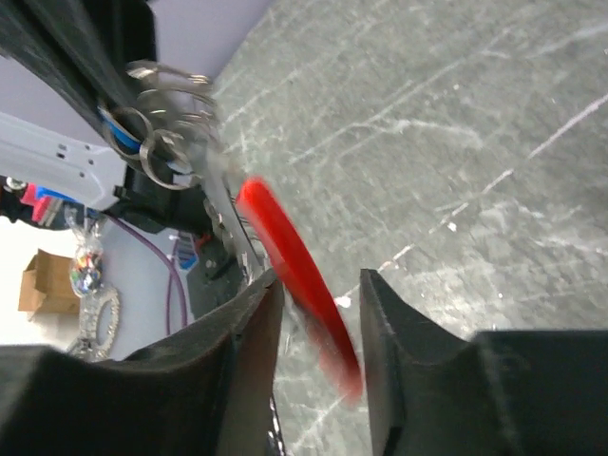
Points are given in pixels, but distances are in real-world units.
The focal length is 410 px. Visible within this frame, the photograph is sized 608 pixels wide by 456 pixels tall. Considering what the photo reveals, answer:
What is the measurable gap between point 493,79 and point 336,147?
177mm

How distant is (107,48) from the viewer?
153mm

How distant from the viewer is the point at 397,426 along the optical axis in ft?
0.227

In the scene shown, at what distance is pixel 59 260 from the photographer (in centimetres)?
264.5

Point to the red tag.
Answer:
[294, 275]

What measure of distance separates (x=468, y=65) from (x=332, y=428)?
346 mm

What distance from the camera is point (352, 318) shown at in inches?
14.92

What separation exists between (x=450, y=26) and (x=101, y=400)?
42.2cm

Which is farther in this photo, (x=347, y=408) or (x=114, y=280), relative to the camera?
(x=114, y=280)

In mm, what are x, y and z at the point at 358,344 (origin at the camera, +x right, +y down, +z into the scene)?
(50, 104, 368)

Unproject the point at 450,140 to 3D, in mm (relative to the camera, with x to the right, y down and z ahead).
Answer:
(127, -76, 346)

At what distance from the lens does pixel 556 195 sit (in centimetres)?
27.1

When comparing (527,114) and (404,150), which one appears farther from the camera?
(404,150)

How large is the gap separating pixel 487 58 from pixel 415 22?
0.351ft

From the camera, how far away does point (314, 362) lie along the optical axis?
402 millimetres

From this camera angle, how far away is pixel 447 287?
31.6 cm

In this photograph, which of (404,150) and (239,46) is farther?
(239,46)

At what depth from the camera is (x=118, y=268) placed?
854 mm
